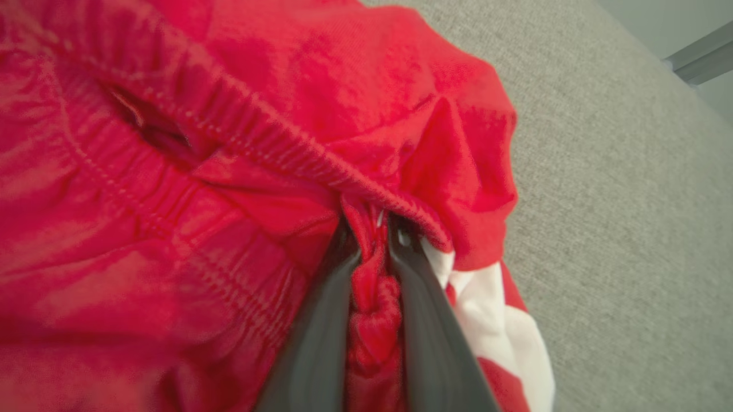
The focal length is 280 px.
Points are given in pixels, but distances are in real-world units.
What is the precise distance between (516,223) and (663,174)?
6.4 centimetres

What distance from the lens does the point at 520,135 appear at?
78 millimetres

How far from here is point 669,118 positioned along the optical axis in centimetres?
9.5

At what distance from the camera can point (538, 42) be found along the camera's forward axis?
0.281 feet

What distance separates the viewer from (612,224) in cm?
7.9

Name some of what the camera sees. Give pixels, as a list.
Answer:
- red garment [240, 103]

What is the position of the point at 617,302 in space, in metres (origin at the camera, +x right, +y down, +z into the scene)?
(0.070, 0.029, 0.075)

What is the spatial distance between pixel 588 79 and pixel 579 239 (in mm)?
53

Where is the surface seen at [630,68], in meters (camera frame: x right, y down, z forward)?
(0.094, -0.046, 0.095)

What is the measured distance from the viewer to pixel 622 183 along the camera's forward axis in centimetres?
8.3

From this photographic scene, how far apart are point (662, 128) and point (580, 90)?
0.038 metres

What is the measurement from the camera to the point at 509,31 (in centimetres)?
8.4

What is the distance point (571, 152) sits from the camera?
80 mm

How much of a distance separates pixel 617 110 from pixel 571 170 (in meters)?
0.032

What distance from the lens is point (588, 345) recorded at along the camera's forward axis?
0.233ft
